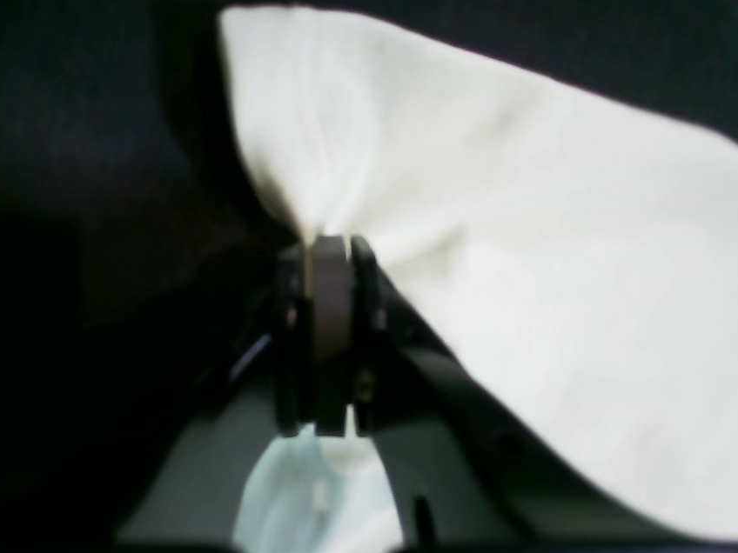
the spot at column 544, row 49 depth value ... 14cm
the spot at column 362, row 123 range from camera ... 12cm
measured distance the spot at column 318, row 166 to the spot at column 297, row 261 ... 3cm
